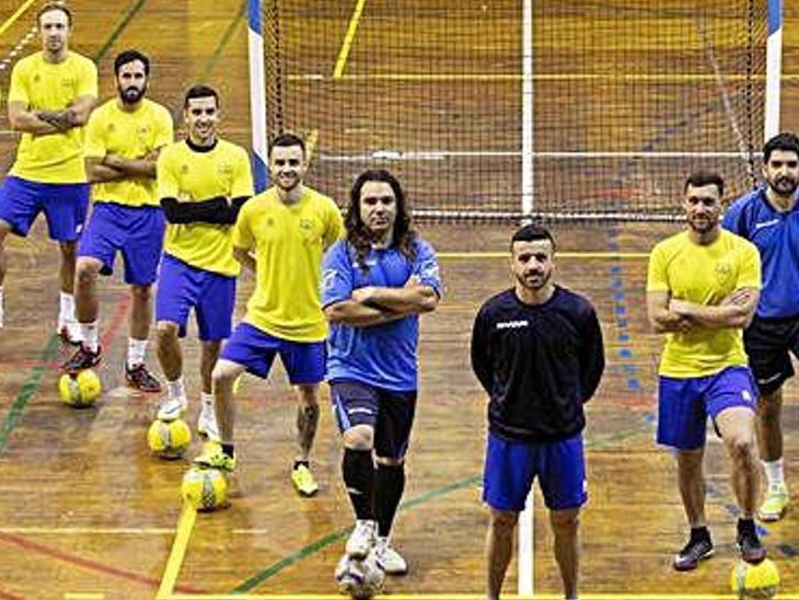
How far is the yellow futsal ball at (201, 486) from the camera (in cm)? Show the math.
Edge pixels: (180, 489), (228, 489)
True span ≈ 27.6 cm
Span in pixels = 228 − 180 = 48 px
Focal length ≈ 2540 px
Distance from the camera = focal length × true span ÷ span in pixels = 2540 × 27.6 ÷ 48 = 1460.5 cm
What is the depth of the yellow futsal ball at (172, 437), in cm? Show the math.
Edge pixels: (146, 438), (192, 438)
True span ≈ 27.8 cm
Span in pixels = 192 − 146 = 46 px
Distance from the camera = focal length × true span ÷ span in pixels = 2540 × 27.8 ÷ 46 = 1535.0 cm
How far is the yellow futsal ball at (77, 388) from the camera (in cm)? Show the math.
Edge pixels: (57, 388), (103, 388)
True span ≈ 29.3 cm
Span in pixels = 103 − 57 = 46 px
Distance from the camera = focal length × true span ÷ span in pixels = 2540 × 29.3 ÷ 46 = 1617.9 cm
